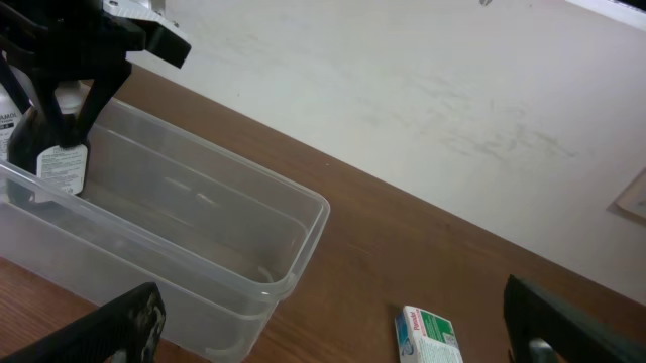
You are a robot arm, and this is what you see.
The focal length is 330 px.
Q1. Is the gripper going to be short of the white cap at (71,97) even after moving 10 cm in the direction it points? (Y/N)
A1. Y

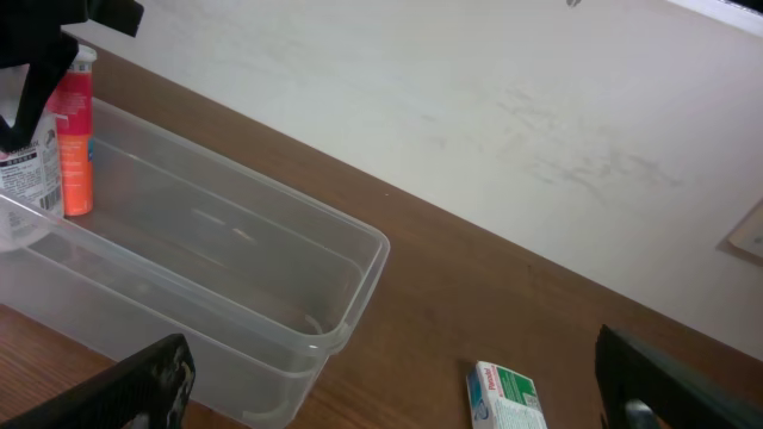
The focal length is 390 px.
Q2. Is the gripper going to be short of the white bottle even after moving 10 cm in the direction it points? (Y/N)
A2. Y

